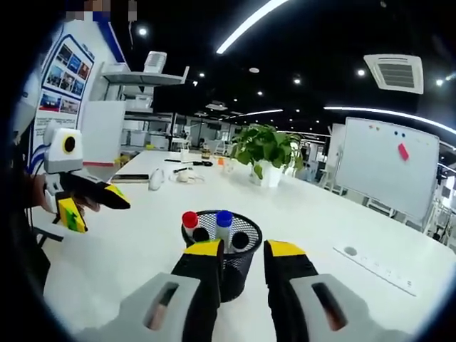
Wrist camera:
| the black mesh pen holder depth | 12.7 cm |
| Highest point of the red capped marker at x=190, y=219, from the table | 12.6 cm |
